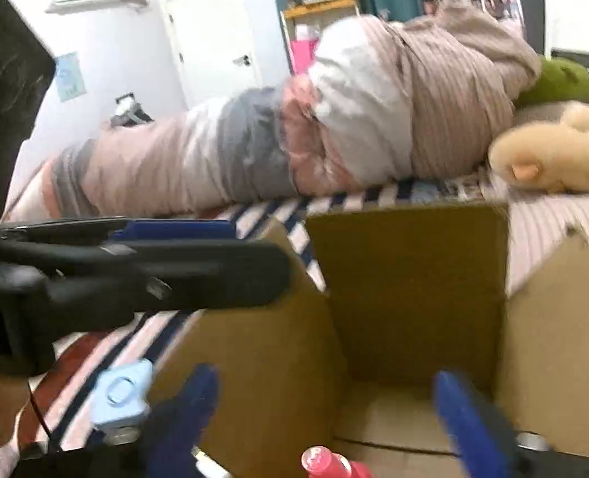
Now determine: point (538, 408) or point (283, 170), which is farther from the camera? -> Point (283, 170)
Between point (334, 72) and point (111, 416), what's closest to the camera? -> Point (111, 416)
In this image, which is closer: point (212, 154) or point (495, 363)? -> Point (495, 363)
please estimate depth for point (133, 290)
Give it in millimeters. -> 71 millimeters
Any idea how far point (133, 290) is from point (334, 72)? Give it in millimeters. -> 592 millimeters
